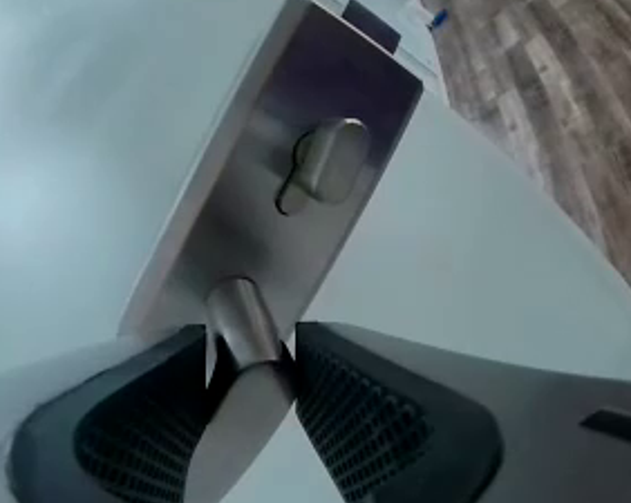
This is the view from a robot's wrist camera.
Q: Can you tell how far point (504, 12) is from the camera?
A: 130.3 cm.
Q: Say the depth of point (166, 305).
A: 12.8 cm.
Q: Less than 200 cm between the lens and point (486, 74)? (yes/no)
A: Yes.
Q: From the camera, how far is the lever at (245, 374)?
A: 10.8 cm.
